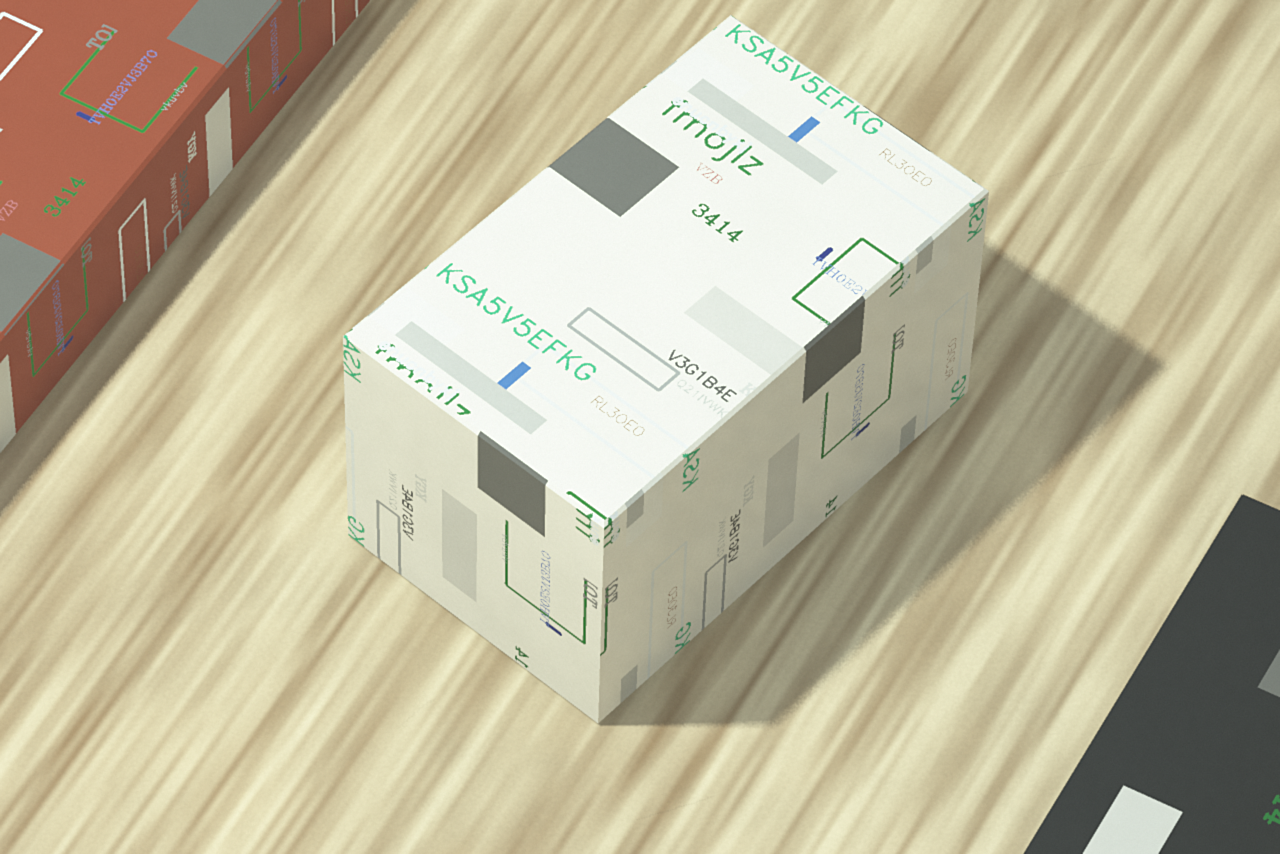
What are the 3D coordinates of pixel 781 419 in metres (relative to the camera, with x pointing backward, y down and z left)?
(-1.194, -0.002, -0.028)

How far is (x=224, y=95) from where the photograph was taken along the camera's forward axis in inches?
50.17

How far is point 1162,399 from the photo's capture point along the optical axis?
49.76 inches

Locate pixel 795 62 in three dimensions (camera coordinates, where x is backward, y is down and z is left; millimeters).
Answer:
(-1230, -75, -32)

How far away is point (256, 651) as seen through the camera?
121.9 centimetres

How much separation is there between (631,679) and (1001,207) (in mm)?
154

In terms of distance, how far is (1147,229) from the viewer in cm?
129.2

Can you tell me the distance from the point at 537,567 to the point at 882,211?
10.2 centimetres

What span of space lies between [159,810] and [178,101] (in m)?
0.161

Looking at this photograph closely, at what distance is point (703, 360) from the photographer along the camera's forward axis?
1181 mm

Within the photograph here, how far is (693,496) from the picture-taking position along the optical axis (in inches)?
46.51

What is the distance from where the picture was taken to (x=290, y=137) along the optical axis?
4.274 feet

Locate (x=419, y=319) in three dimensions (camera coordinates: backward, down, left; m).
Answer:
(-1.186, -0.021, 0.044)

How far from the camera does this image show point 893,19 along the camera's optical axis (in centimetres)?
132.8

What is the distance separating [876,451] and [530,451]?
0.340 feet

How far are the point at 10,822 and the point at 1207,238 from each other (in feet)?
0.962

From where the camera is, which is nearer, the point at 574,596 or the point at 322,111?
the point at 574,596

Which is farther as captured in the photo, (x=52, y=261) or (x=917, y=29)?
(x=917, y=29)

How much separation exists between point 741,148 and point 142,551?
14.9 centimetres

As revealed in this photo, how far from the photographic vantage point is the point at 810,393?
1.198m

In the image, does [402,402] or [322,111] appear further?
[322,111]
